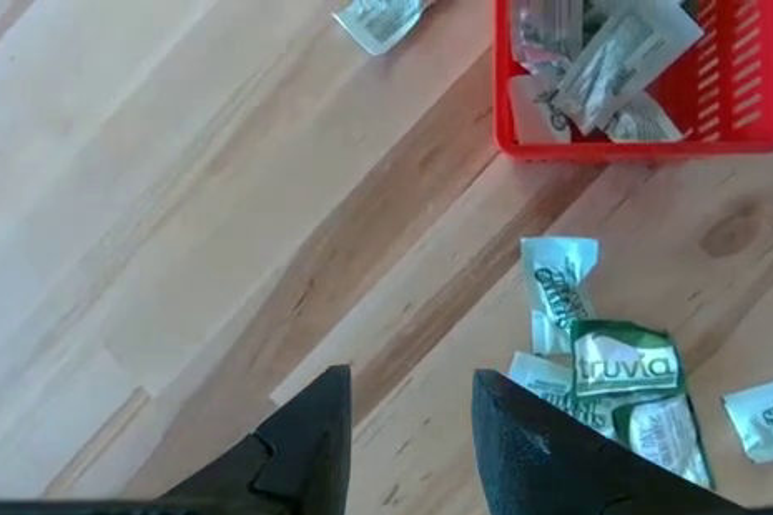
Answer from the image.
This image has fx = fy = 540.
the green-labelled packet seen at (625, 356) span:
2 in
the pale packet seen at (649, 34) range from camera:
9 in
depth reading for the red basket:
10 in
